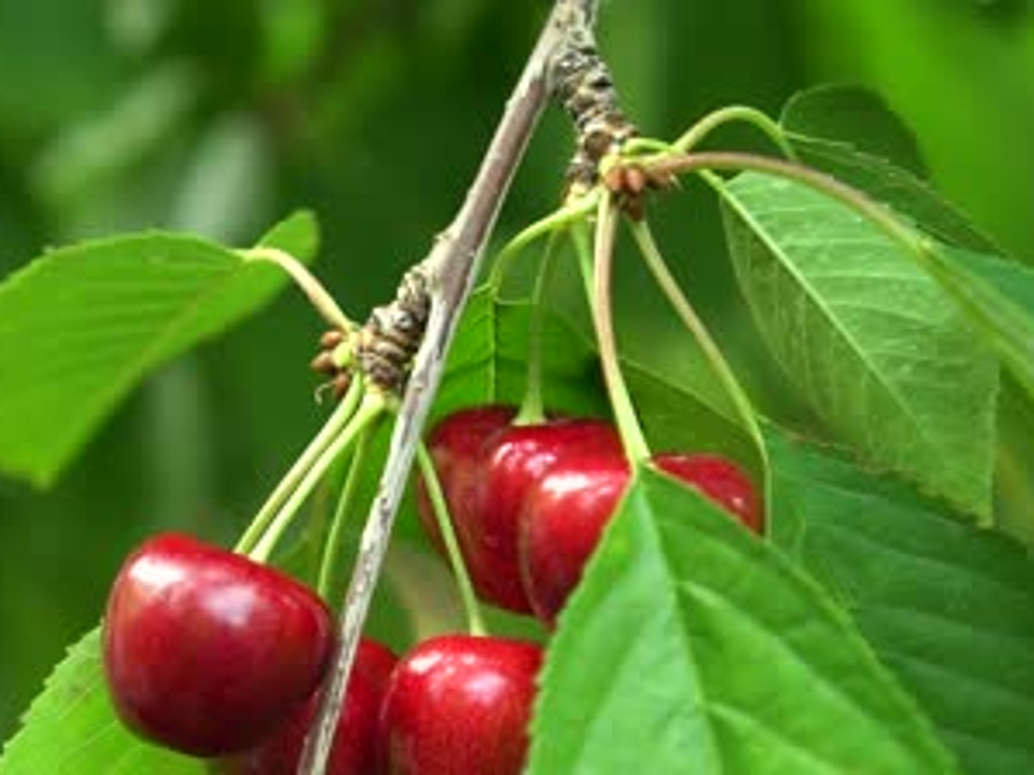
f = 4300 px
I want to know how far the cluster of cherries at pixel column 395, row 710 is from the cherry stem at pixel column 610, row 333.
A: 3 inches B: 2 inches
-> B
How far away does the cherry stem at pixel column 610, row 333 sit from the point where this was shot?
A: 17 inches B: 9 inches
-> A
Report the longest visible dimension of the cherry at pixel column 593, row 506. Round it.
-> 1 inch.
Which is the more faraway one, the large green leaf at pixel column 88, row 340 or the cherry at pixel column 593, row 506?
A: the cherry B: the large green leaf
-> B
